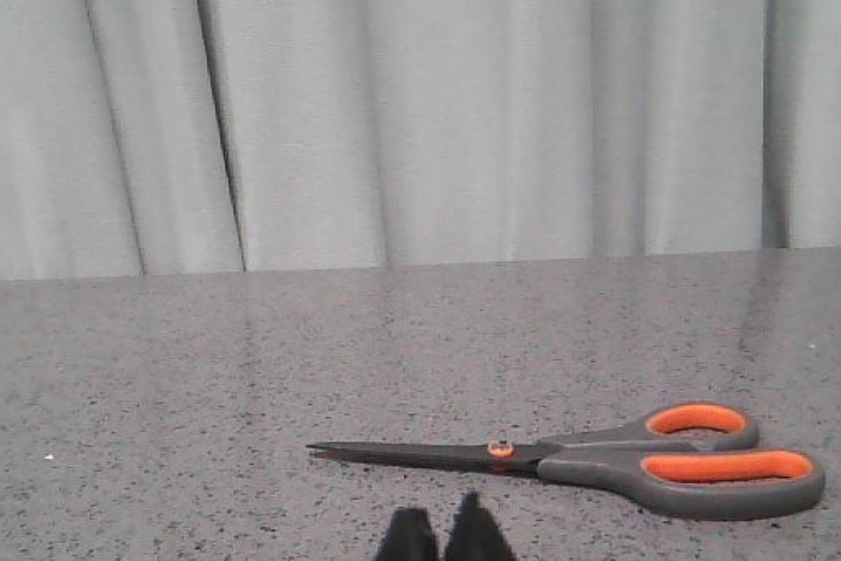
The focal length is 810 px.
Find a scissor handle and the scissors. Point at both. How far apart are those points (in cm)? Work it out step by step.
Scissor handle: at (674, 484), depth: about 29.9 cm
Scissors: at (711, 474), depth: about 31.7 cm
Offset across the image: about 1.9 cm
Depth offset = 31.7 - 29.9 = 1.8 cm
Distance = sqrt(offset across the image^2 + depth offset^2) = sqrt(1.9^2 + 1.8^2) = 2.6 cm
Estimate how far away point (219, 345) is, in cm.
46.8
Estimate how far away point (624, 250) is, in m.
0.645
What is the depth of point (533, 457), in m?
0.326
